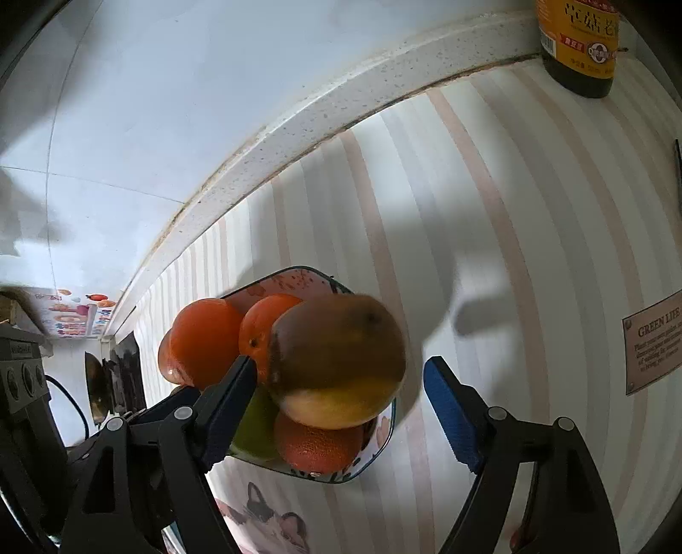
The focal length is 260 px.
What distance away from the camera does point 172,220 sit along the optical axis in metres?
0.280

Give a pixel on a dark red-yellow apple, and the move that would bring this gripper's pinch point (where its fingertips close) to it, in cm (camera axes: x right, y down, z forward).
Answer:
[337,362], offset (-0.2, -1.0, -3.7)

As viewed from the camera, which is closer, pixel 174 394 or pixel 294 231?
pixel 174 394

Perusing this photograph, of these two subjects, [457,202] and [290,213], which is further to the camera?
[290,213]

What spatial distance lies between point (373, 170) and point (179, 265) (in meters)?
0.320

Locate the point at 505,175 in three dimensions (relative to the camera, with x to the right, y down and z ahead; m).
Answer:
(0.100, -0.069, 0.125)

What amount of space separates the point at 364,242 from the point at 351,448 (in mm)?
129

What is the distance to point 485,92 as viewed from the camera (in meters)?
0.128

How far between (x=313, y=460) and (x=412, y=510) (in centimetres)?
9.8

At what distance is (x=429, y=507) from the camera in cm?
13.1

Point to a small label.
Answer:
[652, 341]

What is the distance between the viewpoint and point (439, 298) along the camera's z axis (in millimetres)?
147

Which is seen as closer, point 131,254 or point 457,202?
point 457,202

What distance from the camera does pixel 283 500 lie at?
204 mm

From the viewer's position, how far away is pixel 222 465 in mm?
266

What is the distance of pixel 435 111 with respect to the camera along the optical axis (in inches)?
5.91

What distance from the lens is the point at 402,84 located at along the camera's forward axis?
5.96 inches

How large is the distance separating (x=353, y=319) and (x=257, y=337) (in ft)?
0.249

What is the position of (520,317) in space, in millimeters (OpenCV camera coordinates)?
(99, 15, 119)
